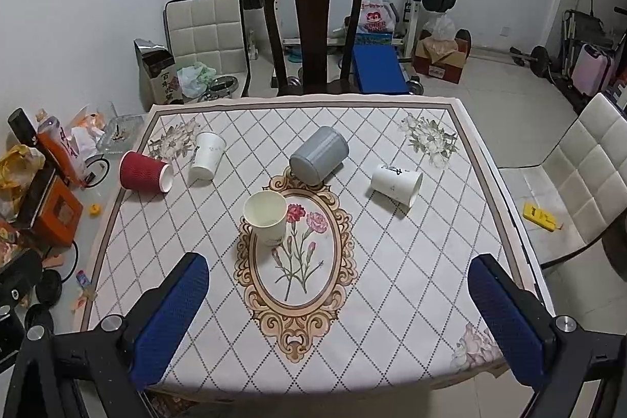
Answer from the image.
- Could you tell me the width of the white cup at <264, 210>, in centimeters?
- around 7 cm
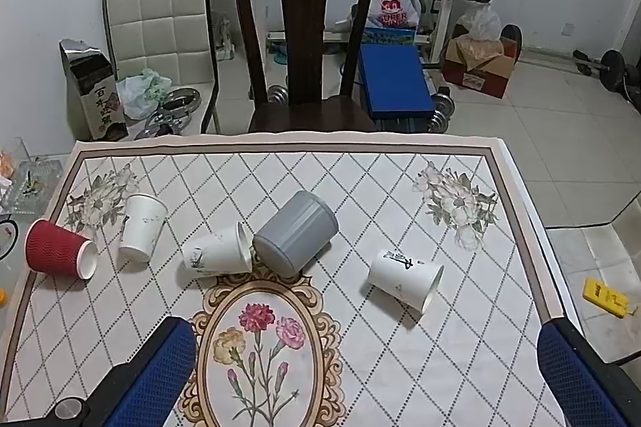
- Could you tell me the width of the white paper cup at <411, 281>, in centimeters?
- around 6 cm
